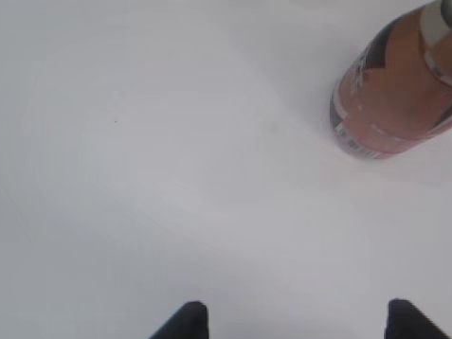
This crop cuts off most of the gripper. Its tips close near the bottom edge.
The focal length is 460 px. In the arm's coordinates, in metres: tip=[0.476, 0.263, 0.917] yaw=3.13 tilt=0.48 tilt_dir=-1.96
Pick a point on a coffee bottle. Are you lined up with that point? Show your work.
Coffee bottle: at (412, 85)
Going straight down, the gripper lands at: (245, 286)
Error right in the image ~ 0.058 m
Error up in the image ~ 0.088 m
Image right, in the arm's axes = (cos(yaw), sin(yaw)) = (cos(3.13), sin(3.13)) = (-1.000, 0.012)
Image up, in the arm's axes = (-sin(yaw), cos(yaw)) = (-0.012, -1.000)
Move = error right * image right + error up * image up = 0.058 * (-1.000, 0.012) + 0.088 * (-0.012, -1.000) = (-0.059, -0.087) m
New position = tip + move = (0.476, 0.263) + (-0.059, -0.087) = (0.417, 0.176) m
Distance to move = sqrt((-0.059)**2 + (-0.087)**2) = 0.105 m
Lined up (within 0.02 m)? 0.105 >= 0.02, so no
